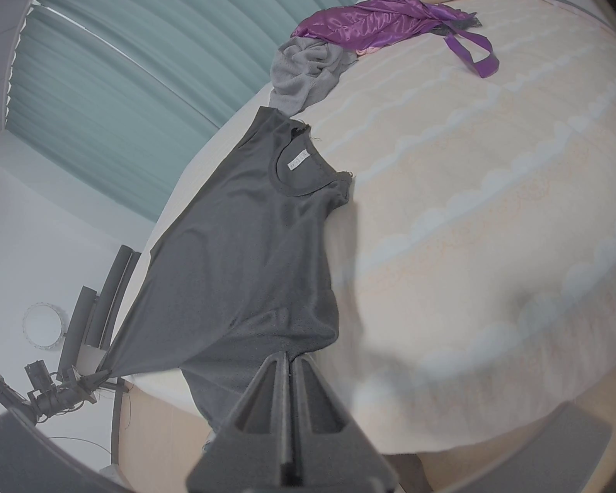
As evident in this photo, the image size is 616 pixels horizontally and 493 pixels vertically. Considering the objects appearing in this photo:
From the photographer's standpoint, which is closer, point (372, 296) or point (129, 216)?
point (372, 296)

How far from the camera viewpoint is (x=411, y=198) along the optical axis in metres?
0.135

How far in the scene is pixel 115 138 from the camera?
124.7 cm

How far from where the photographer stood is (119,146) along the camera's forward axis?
1.323m

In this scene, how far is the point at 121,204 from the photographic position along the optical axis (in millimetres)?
1858

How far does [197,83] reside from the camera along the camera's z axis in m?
1.117

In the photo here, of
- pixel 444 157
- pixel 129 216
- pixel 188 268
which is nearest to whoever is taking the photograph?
pixel 444 157

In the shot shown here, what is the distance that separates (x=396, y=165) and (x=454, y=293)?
0.365ft

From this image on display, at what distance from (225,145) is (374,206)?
27.86 inches

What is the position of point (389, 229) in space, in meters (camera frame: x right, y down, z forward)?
(0.057, -0.012, 0.135)

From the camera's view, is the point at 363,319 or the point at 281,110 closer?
the point at 363,319

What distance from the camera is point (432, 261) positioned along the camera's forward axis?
108 mm

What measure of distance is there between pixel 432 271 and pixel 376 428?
9.3cm

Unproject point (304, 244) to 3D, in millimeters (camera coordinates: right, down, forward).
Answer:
(-3, -2, 145)

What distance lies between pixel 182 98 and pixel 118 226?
167.8 centimetres

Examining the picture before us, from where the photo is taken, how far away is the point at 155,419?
0.822 metres

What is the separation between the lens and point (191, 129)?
1.408 meters

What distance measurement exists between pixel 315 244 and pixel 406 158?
10.6 cm

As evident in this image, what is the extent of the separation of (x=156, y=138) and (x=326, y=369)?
216.6 centimetres

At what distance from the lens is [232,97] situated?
127.2 centimetres

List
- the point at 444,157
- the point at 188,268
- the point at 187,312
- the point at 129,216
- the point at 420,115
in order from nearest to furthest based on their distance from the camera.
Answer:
the point at 444,157
the point at 420,115
the point at 187,312
the point at 188,268
the point at 129,216

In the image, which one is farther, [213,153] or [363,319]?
[213,153]

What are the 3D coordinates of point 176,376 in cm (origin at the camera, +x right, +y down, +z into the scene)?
(-17.1, 17.3, 20.0)
